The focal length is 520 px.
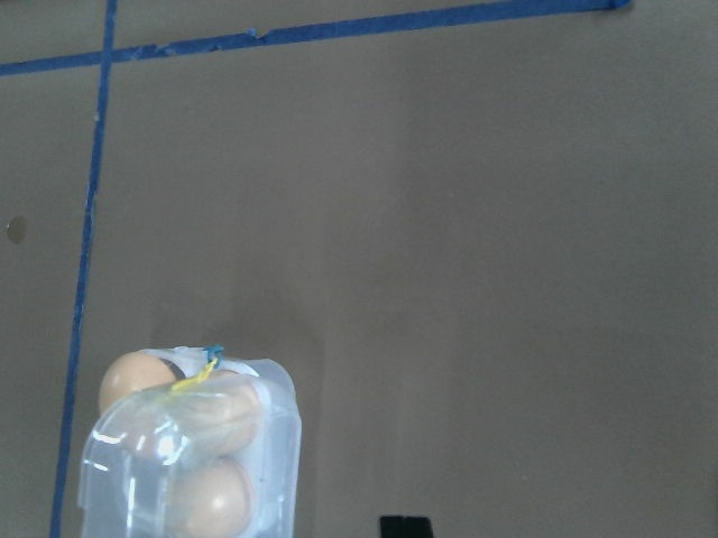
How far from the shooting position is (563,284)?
0.255 m

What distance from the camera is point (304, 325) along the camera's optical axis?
308 millimetres

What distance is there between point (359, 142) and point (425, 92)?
46 mm

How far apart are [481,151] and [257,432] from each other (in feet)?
0.628

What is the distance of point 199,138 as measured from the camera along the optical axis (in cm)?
34.6

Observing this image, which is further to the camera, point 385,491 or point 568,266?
point 385,491

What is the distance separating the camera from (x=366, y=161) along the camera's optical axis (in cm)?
29.9

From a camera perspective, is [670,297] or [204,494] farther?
[204,494]

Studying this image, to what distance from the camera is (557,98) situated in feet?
0.858

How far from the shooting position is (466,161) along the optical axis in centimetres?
27.7

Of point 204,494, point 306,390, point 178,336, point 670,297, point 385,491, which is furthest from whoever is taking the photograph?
point 178,336

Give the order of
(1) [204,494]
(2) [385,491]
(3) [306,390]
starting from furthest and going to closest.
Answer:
(3) [306,390], (2) [385,491], (1) [204,494]

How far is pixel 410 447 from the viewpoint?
0.280 metres

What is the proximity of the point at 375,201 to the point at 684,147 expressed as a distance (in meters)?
0.153

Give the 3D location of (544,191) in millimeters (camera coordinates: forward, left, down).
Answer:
(261, -93, -38)

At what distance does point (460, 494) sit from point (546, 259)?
0.129 meters

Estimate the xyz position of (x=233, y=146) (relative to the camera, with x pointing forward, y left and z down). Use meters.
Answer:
(0.335, 0.082, -0.078)

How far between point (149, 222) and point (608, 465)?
0.312 meters

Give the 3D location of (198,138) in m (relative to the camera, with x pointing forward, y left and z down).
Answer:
(0.346, 0.108, -0.086)

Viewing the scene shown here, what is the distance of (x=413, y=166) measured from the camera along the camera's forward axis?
28.8 cm

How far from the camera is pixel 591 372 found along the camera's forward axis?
24.8 centimetres

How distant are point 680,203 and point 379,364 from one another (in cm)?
16.8

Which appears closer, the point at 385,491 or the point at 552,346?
the point at 552,346
